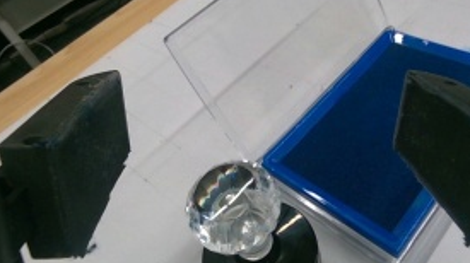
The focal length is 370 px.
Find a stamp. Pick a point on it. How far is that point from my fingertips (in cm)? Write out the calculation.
Where the fingertips would meet: at (259, 102), depth ~ 10.8 cm
Stamp: at (236, 209), depth ~ 12.7 cm
Ahead = object depth - fingertip depth = 12.7 - 10.8 = 1.9 cm
Right of the fingertips ~ -0.7 cm
Down from the fingertips ~ 3.6 cm
Straight-line distance = sqrt(ahead**2 + right**2 + down**2) = sqrt(1.9**2 + (-0.7)**2 + 3.6**2) = 4.1 cm
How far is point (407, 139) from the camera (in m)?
0.101
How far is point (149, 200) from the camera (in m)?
0.226
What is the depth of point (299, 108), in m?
0.246
